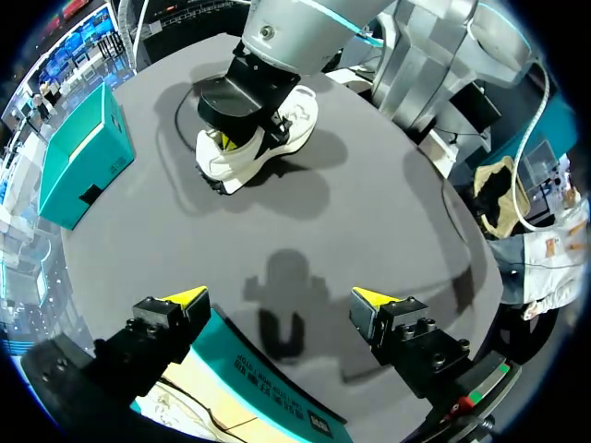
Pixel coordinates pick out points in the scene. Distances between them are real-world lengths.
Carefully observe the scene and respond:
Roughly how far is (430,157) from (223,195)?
91.7 cm

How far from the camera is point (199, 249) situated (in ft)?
1.024

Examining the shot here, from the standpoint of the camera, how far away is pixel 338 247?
1.088 ft

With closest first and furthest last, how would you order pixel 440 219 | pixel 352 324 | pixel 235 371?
1. pixel 235 371
2. pixel 352 324
3. pixel 440 219

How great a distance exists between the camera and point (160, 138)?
378 millimetres

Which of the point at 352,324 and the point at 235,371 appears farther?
the point at 352,324

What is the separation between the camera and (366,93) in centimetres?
82.4

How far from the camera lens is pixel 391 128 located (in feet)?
1.435

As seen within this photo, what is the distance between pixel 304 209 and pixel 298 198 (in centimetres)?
2.3

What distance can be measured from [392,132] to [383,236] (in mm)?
300

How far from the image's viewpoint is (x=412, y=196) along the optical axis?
378 millimetres

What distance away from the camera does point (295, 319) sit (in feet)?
0.951

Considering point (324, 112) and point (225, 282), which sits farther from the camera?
point (324, 112)

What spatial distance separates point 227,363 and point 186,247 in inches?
8.32

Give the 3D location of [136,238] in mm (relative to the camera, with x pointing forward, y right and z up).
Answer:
(304, -307, -35)

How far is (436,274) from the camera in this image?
0.327 metres

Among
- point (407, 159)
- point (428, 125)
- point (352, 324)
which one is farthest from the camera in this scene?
point (428, 125)

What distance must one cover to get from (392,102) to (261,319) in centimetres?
87.4

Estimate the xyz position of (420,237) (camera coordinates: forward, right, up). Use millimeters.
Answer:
(349, 281, -36)

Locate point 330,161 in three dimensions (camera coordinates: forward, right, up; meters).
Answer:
(0.385, 0.085, 0.124)

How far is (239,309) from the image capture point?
0.945ft

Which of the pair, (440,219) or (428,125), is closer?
(440,219)

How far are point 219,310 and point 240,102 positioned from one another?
30.1 centimetres
